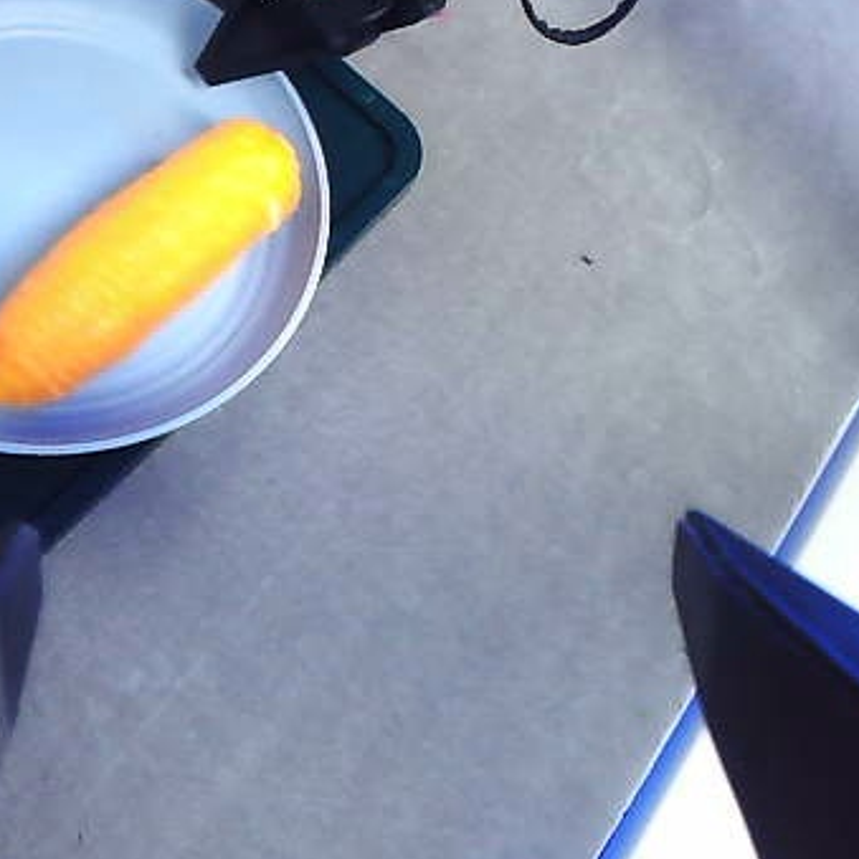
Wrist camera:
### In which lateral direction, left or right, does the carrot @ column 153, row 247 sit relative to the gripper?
Left.

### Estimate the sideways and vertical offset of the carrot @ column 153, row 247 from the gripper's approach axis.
Left by 75 mm, down by 63 mm.

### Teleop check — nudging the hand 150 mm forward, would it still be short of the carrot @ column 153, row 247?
Yes.

